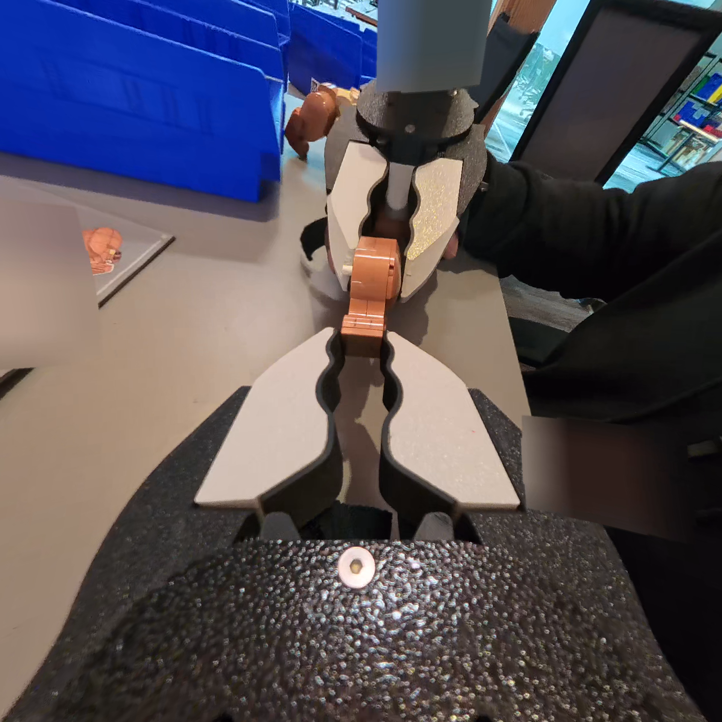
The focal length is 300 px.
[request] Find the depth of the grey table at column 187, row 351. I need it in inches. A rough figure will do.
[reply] 7 inches
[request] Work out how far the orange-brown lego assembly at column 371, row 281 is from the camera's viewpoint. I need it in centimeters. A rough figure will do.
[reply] 12 centimeters
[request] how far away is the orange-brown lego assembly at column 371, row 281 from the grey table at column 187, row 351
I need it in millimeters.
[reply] 129 millimeters
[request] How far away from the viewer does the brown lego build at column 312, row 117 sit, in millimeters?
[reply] 338 millimeters
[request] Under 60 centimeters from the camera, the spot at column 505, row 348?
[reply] Yes
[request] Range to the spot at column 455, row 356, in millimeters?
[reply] 247 millimeters
